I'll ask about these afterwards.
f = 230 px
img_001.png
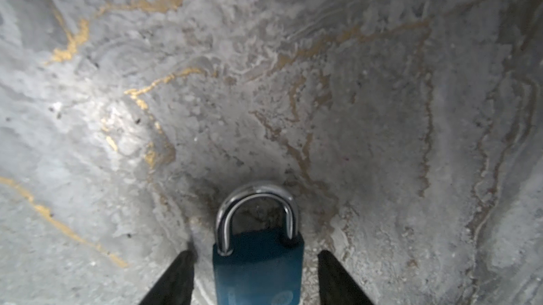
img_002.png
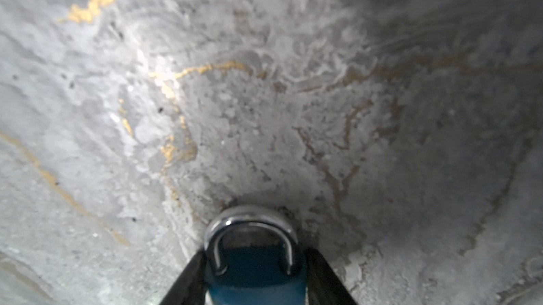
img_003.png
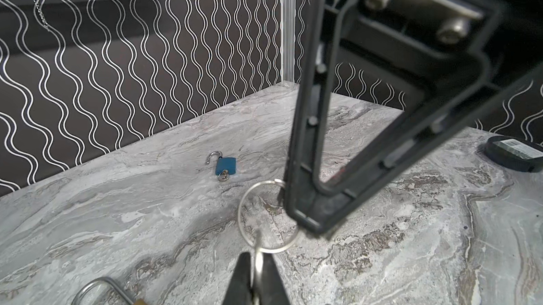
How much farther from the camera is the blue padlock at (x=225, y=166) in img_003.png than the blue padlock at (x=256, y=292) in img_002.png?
349 millimeters
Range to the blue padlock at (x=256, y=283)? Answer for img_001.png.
88 millimeters
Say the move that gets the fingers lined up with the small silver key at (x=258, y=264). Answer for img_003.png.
right by 1 millimeter and up by 10 millimeters
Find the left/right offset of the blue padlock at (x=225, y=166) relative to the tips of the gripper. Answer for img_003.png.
left by 55 millimeters
